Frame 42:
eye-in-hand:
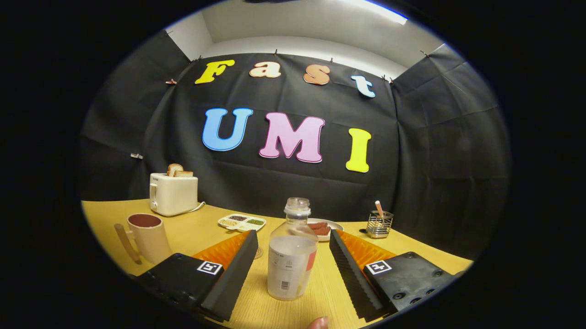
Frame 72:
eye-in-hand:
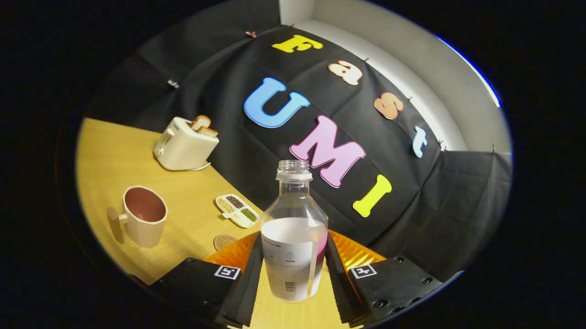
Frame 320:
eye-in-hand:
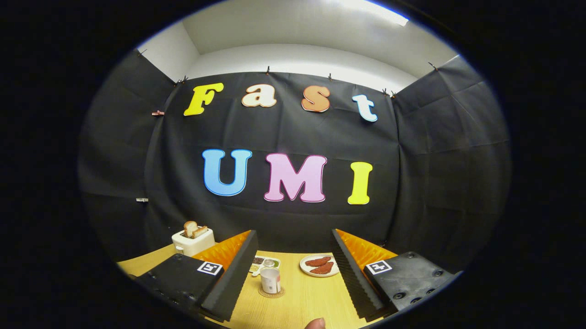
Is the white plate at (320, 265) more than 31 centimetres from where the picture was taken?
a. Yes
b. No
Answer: a
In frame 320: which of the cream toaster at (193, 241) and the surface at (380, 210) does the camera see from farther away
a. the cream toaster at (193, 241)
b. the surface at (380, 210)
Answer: b
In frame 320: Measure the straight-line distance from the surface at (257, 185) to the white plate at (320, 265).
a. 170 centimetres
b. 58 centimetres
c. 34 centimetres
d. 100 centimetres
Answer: b
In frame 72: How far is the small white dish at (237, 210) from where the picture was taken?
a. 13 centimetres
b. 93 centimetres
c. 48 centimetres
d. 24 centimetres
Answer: c
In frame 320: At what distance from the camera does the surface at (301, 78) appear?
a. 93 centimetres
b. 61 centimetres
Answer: a
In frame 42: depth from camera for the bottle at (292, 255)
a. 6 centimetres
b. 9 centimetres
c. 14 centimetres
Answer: c
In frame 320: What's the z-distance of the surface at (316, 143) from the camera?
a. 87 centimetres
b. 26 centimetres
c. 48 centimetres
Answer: a
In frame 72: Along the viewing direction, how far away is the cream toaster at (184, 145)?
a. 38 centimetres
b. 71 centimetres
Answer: a
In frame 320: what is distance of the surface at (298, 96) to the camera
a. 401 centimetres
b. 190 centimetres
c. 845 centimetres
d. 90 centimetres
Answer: d
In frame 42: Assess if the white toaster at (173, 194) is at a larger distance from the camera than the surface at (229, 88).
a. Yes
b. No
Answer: b
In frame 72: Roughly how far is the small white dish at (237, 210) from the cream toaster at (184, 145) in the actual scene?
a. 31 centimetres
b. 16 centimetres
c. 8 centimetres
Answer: a
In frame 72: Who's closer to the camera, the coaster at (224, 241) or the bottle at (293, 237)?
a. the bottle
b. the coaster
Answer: a
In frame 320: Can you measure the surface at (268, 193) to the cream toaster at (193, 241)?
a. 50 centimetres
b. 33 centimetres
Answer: a
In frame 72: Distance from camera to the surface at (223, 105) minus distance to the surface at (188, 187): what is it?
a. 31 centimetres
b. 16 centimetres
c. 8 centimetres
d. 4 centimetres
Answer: a
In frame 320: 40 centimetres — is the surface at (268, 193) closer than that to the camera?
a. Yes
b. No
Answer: b
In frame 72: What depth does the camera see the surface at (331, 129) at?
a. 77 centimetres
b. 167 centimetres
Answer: a
